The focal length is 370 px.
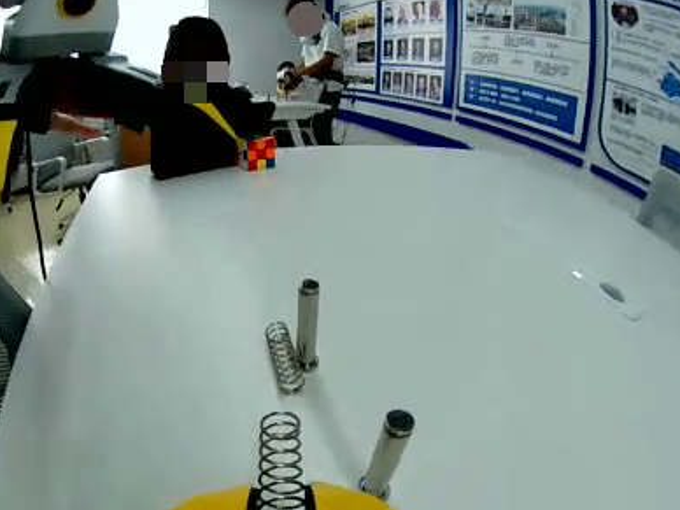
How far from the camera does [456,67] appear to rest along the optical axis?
2.63 metres

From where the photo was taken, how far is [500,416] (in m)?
0.20

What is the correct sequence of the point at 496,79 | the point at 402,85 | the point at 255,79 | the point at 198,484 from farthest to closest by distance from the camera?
the point at 255,79 > the point at 402,85 > the point at 496,79 > the point at 198,484

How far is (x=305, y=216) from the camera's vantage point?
1.467ft

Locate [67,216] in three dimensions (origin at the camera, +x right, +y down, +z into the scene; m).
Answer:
(-2.147, -0.400, 2.381)

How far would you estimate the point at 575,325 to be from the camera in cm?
29.2

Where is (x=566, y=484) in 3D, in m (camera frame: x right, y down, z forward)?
(0.137, 0.120, 0.151)

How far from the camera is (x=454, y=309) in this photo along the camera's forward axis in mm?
296

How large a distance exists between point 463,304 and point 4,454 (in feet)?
1.16

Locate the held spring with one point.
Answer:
[281, 481]

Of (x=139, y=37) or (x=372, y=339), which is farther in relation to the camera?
(x=139, y=37)

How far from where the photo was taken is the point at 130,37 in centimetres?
340.7

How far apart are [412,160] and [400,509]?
0.75m

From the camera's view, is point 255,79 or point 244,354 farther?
point 255,79

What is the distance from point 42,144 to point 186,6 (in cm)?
268.4

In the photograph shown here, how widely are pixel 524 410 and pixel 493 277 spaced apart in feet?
0.56

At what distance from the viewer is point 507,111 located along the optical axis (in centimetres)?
231.5

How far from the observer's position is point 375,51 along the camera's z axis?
352.9 centimetres
